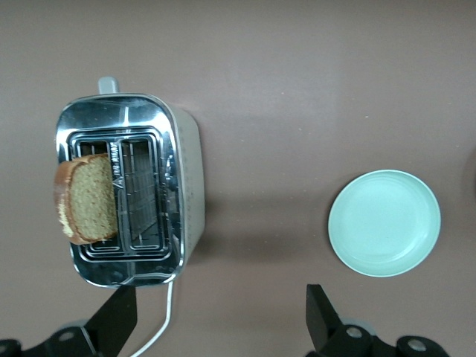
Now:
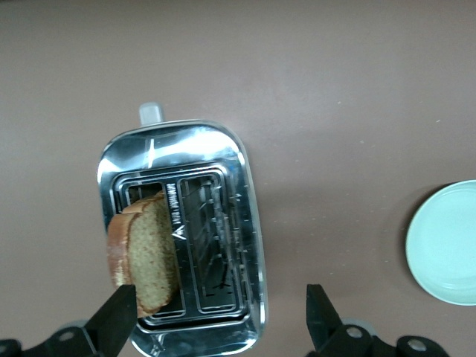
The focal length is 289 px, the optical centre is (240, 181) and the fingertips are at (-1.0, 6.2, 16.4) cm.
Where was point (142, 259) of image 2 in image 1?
[84, 198]
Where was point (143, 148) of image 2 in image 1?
[93, 111]
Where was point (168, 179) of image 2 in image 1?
[112, 139]
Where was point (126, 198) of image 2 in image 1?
[77, 151]
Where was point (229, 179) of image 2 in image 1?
[159, 142]
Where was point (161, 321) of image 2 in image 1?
[100, 254]
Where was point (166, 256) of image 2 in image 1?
[110, 202]
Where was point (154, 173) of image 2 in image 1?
[100, 133]
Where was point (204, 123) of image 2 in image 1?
[143, 96]
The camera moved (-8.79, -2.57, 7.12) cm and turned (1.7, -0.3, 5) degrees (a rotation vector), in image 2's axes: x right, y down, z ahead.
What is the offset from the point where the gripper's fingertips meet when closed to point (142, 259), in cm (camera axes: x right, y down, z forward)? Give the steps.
In image 1: (84, 198)
Lens distortion: small
Without the rotation = (84, 198) rotated by (-1.7, 0.3, -5) degrees = (88, 220)
Disparity in x = 88 − 142 = -54 px
Pixels from centre = 88 − 240 = -152 px
Depth = (focal length × move right − pixels from centre × move ahead) ÷ disparity = (289 × (-8.79) − (-152) × 7.12) ÷ (-54) = (-2540.31 − (-1082.24)) ÷ (-54) = -1458.07 ÷ (-54) = 27.0 cm
Right of the camera = (x − centre x) × depth ÷ focal length = (142 − 240) × 27.0 ÷ 289 = -9.2 cm
Down from the camera = (y − centre y) × depth ÷ focal length = (259 − 181) × 27.0 ÷ 289 = 7.3 cm
Offset = (right, down, depth) − fingertips = (-9.2, 7.3, 27.0) − (-1.0, 6.2, 16.4) = (-8.2, 1.1, 10.6) cm
If I closed now, would that point be between the fingertips? no
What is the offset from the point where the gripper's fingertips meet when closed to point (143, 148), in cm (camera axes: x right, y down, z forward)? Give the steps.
In image 1: (93, 111)
Lens distortion: small
Without the rotation = (93, 111) rotated by (-1.7, 0.3, -5) degrees = (91, 133)
Disparity in x = 91 − 143 = -52 px
Pixels from centre = 91 − 240 = -149 px
Depth = (focal length × move right − pixels from centre × move ahead) ÷ disparity = (289 × (-8.79) − (-149) × 7.12) ÷ (-52) = (-2540.31 − (-1060.88)) ÷ (-52) = -1479.43 ÷ (-52) = 28.5 cm
Right of the camera = (x − centre x) × depth ÷ focal length = (143 − 240) × 28.5 ÷ 289 = -9.6 cm
Down from the camera = (y − centre y) × depth ÷ focal length = (148 − 181) × 28.5 ÷ 289 = -3.3 cm
Offset = (right, down, depth) − fingertips = (-9.6, -3.3, 28.5) − (-1.0, 6.2, 16.4) = (-8.6, -9.5, 12.1) cm
If I closed now, would that point be between the fingertips? no
